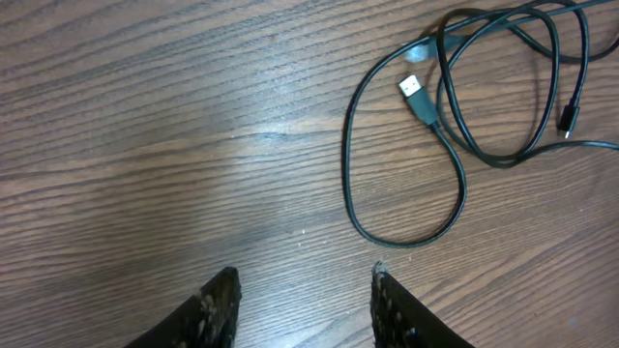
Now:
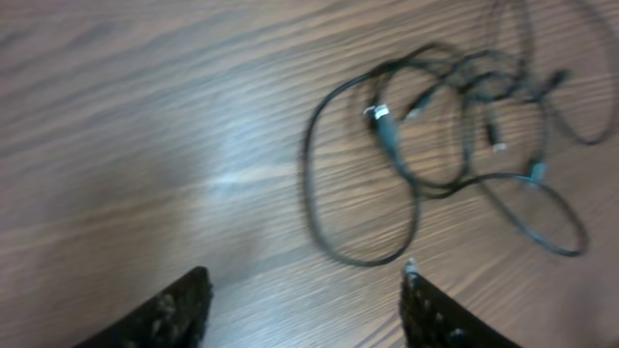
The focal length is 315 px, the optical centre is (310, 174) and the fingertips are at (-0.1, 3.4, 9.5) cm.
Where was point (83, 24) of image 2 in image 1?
out of view
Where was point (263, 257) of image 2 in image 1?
[309, 212]
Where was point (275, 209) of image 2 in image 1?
[324, 164]
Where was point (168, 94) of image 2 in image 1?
[223, 32]
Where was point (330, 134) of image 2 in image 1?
[387, 90]
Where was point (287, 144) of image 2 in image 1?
[343, 96]
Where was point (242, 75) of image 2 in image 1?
[300, 18]
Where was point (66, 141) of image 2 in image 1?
[123, 76]
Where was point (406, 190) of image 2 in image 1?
[465, 157]
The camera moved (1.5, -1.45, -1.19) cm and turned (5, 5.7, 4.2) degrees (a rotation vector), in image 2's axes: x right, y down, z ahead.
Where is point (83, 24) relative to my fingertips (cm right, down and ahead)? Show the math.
Match in image 1: out of view, so can't triangulate
Depth by eye: about 20.4 cm
Right of the camera: about -14.9 cm
Down from the camera: about -9.9 cm
From the fingertips = (right, down, depth) - fingertips = (-14.9, -9.9, 20.4) - (-0.1, 3.4, 9.5) = (-14.8, -13.3, 10.9) cm
Between the fingers? no
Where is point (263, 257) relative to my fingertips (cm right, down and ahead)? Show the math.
Match in image 1: (309, 212)
Lens distortion: small
With the camera's turn undone = (309, 212) rotated by (-5, -5.7, -4.2) degrees = (281, 242)
Parallax in x = 281 - 263 = 18 px
Pixels from centre = 281 - 310 = -29 px
Depth = (focal length * move right - pixels from centre * move ahead) / parallax = (315 * 1.5 - (-29) * (-1.19)) / 18 = (472.5 - 34.51) / 18 = 437.99 / 18 = 24.3 cm
Right of the camera = (x - centre x) * depth / focal length = (263 - 310) * 24.3 / 315 = -3.6 cm
Down from the camera = (y - centre y) * depth / focal length = (257 - 174) * 24.3 / 315 = 6.4 cm
From the fingertips = (right, down, depth) - fingertips = (-3.6, 6.4, 24.3) - (-0.1, 3.4, 9.5) = (-3.5, 3.0, 14.8) cm
Between the fingers? no
